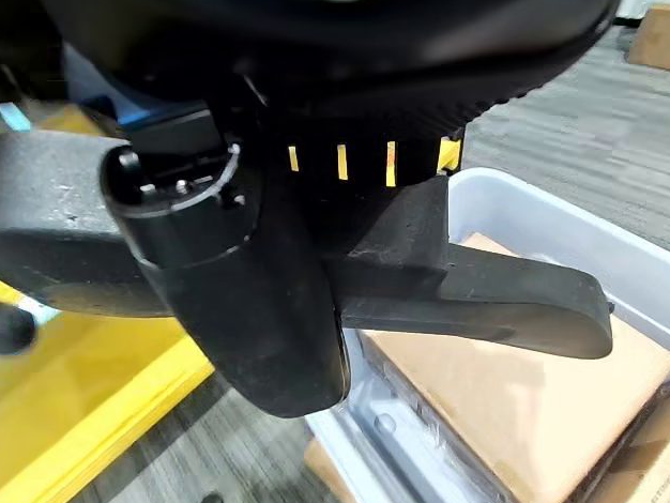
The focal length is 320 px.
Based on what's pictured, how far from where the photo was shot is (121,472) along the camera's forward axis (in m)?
0.62

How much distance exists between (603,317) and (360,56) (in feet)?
0.29

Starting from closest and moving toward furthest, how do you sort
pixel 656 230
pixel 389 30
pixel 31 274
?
1. pixel 389 30
2. pixel 31 274
3. pixel 656 230

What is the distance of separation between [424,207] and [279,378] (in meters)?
0.05

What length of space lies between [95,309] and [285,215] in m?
0.05

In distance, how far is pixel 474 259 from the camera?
3.04 inches

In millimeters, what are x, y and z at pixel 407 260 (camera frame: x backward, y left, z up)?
(-67, -15, -2)

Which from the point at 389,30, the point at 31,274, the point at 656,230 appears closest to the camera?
the point at 389,30

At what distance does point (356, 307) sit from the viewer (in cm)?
7.4

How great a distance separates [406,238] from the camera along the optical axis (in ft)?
0.23

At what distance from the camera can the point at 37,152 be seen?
6.3 centimetres

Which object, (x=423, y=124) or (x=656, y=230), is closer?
(x=423, y=124)

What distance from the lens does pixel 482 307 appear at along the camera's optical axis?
7.3 centimetres

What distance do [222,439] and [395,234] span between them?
0.77 m

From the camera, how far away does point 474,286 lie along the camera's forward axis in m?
0.07

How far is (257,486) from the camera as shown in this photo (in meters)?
0.61

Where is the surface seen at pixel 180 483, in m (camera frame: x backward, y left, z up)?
(-0.637, 0.312, -0.468)

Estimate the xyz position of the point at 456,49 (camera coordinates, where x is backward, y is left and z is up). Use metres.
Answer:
(-0.046, -0.017, 0.028)

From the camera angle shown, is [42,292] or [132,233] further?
[42,292]

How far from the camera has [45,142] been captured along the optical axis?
6.4 cm

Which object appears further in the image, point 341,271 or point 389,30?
point 341,271

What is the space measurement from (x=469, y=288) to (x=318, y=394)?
0.140 feet

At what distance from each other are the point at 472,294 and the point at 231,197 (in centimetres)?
5.5
